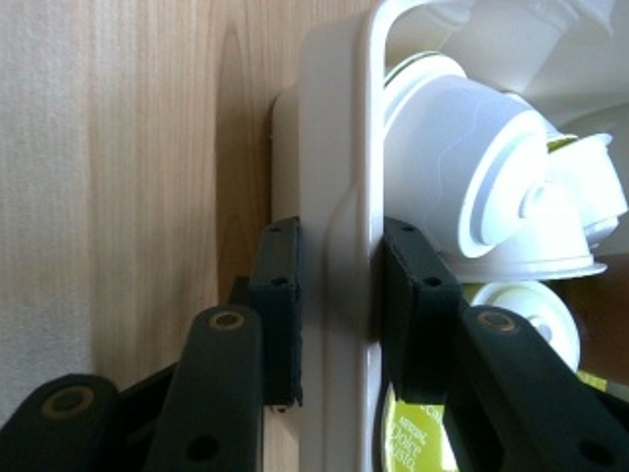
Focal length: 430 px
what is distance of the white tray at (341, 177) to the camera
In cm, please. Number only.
9
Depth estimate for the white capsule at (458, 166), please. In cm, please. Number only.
10
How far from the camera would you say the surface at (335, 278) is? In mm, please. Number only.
92
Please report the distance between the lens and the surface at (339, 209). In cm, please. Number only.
9
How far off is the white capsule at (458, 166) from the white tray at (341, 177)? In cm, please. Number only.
3
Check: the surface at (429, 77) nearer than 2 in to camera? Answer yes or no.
no
